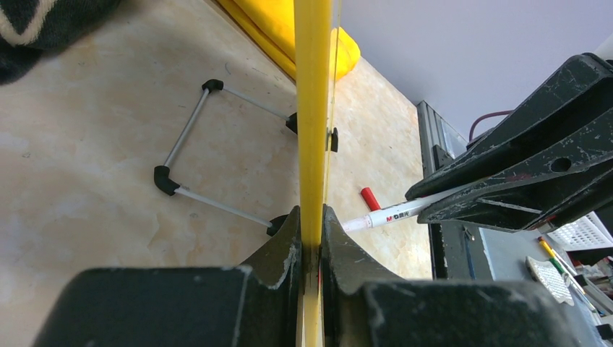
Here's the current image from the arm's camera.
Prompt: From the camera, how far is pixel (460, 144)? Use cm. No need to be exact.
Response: 84

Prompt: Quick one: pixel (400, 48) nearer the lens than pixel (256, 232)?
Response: Nope

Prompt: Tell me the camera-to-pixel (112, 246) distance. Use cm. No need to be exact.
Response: 20

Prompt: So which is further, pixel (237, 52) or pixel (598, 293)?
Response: pixel (598, 293)

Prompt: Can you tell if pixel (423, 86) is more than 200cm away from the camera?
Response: Nope

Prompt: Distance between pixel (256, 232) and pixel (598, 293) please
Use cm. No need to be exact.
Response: 100

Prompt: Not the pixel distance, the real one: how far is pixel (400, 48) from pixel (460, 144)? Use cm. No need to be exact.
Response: 30

